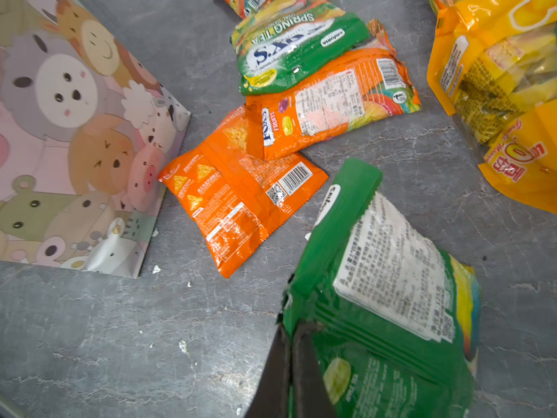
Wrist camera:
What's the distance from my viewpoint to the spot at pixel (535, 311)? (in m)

0.151 m

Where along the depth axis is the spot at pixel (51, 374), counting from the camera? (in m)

0.289 m

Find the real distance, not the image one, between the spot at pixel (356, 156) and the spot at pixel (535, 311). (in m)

0.166 m

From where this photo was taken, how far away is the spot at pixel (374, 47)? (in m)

0.215 m

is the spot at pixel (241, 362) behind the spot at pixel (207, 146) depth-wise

no

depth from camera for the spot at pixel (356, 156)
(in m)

0.226 m

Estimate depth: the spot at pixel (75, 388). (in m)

0.272 m

